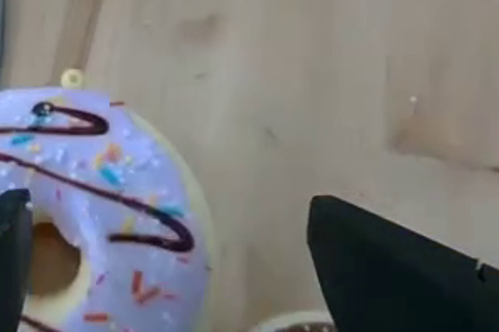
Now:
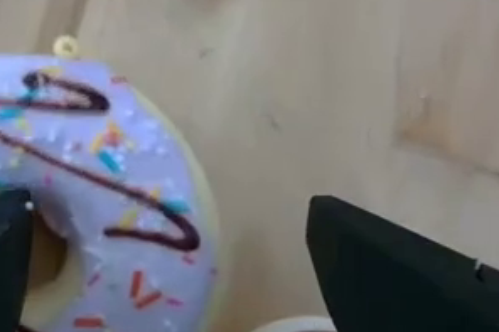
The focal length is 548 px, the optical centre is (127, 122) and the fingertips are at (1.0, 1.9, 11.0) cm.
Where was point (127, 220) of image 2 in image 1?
[126, 226]
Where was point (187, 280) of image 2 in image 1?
[183, 277]
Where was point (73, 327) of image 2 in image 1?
[83, 322]
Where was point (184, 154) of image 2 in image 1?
[177, 165]
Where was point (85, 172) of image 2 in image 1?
[88, 186]
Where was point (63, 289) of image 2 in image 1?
[75, 289]
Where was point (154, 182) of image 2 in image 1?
[150, 192]
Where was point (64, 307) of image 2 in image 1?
[75, 304]
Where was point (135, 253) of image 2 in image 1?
[135, 255]
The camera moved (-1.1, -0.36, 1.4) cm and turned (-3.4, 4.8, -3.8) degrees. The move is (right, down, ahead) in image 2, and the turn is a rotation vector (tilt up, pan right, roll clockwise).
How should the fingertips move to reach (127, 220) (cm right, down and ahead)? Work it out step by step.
Same point in image 1: (126, 226)
Lens distortion: small
Corrected for the turn = (126, 226) rotated by (3.4, -4.8, 3.8) degrees = (74, 191)
Shift in x = 74 - 127 = -53 px
Pixels from centre = 74 - 127 = -53 px
Depth = (focal length × move right - pixels from centre × move ahead) / shift = (548 × (-1.1) - (-53) × 1.4) / (-53) = (-602.8 - (-74.2)) / (-53) = -528.6 / (-53) = 10.0 cm
Right of the camera = (x - centre x) × depth / focal length = (127 - 127) × 10.0 / 548 = 0.0 cm
Down from the camera = (y - centre y) × depth / focal length = (220 - 122) × 10.0 / 548 = 1.8 cm
Offset = (right, down, depth) - fingertips = (0.0, 1.8, 10.0) - (1.0, 1.9, 11.0) = (-1.0, -0.1, -1.0) cm
Would closing now pinch that exact spot? yes
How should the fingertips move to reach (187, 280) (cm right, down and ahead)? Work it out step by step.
Same point in image 1: (183, 277)
Lens distortion: small
Corrected for the turn = (183, 277) rotated by (3.4, -4.8, 3.8) degrees = (127, 244)
Shift in x = 127 - 187 = -60 px
Pixels from centre = 127 - 127 = 0 px
Depth = (focal length × move right - pixels from centre × move ahead) / shift = (548 × (-1.1) - 0 × 1.4) / (-60) = (-602.8 - 0) / (-60) = -602.8 / (-60) = 10.0 cm
Right of the camera = (x - centre x) × depth / focal length = (187 - 127) × 10.0 / 548 = 1.1 cm
Down from the camera = (y - centre y) × depth / focal length = (280 - 122) × 10.0 / 548 = 2.9 cm
Offset = (right, down, depth) - fingertips = (1.1, 2.9, 10.0) - (1.0, 1.9, 11.0) = (0.1, 1.0, -1.0) cm
Would closing now pinch that exact spot? yes
